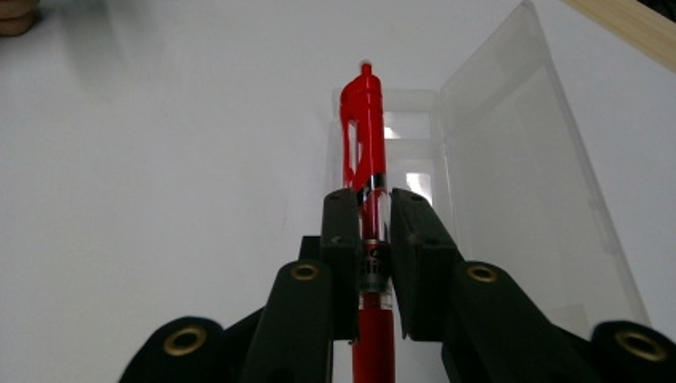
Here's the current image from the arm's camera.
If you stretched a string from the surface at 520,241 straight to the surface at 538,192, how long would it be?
About 2.3 cm
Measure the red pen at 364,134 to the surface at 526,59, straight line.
About 11.1 cm
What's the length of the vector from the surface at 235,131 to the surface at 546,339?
About 23.5 cm
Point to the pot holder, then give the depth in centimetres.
Not in frame
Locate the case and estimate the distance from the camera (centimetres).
512,160, 16.3 cm
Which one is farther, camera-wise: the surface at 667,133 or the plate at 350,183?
Not in view
